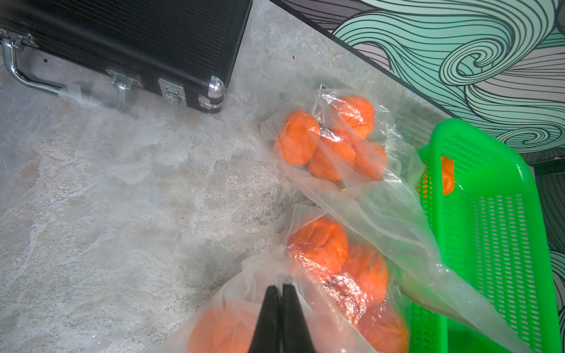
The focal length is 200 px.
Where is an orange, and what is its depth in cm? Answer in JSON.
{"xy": [295, 146], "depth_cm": 24.7}
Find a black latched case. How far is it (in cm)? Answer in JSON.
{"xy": [169, 43], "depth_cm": 20.6}
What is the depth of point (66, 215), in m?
0.202
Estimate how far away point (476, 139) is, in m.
0.317
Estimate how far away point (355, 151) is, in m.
0.266
